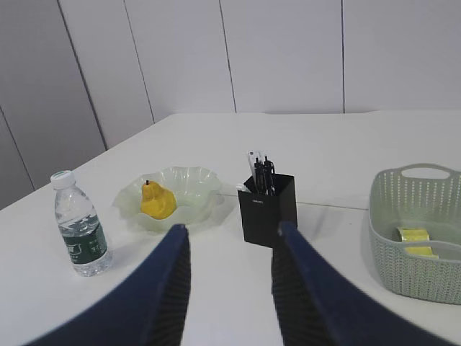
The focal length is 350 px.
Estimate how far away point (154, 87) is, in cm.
153.1
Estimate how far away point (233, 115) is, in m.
1.36
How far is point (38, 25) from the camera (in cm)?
148.9
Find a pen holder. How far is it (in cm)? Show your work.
Position in the image: (263, 212)
Edge pixels: (241, 214), (295, 208)
Size in pixels = √((295 - 241)² + (214 - 208)²) = 54 px
Actual size ≈ 9.4 cm
Distance from the camera = focal length · actual size / size in pixels = 350 · 9.4 / 54 = 60.9 cm
